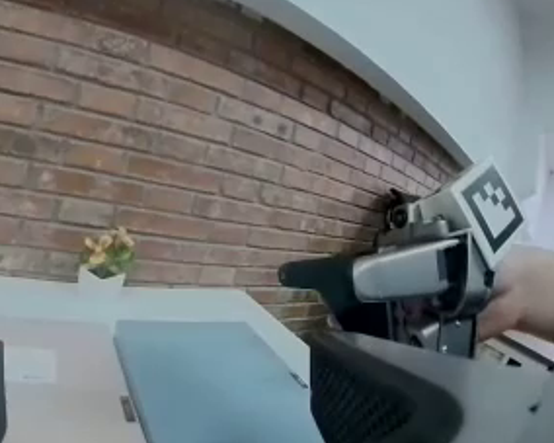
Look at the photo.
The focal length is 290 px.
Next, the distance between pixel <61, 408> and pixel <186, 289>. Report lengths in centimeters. 50.7 centimeters.
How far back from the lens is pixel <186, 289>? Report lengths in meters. 0.712 meters.
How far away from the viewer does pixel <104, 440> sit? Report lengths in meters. 0.203 meters.
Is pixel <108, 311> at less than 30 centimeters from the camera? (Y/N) N.
